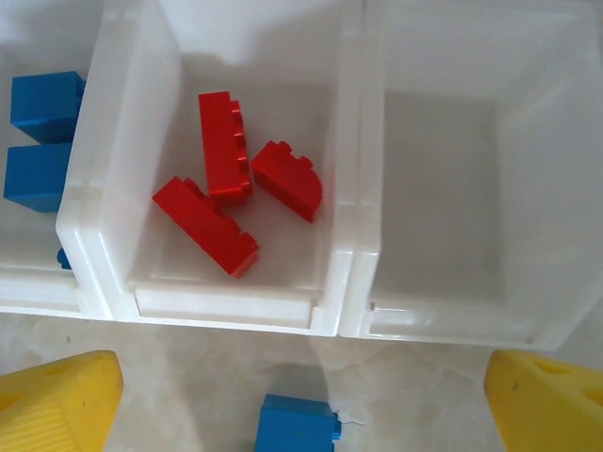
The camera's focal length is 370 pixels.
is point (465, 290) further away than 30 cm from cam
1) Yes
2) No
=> 2
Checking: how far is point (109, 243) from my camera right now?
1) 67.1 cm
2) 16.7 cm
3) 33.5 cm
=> 2
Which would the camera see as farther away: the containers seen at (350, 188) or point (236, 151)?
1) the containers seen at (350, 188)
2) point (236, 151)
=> 2
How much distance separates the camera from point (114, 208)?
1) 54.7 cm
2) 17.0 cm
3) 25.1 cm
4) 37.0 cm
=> 2
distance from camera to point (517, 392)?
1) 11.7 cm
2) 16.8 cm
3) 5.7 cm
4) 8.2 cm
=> 4
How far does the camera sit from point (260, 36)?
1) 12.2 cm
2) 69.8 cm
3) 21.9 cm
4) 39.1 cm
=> 3
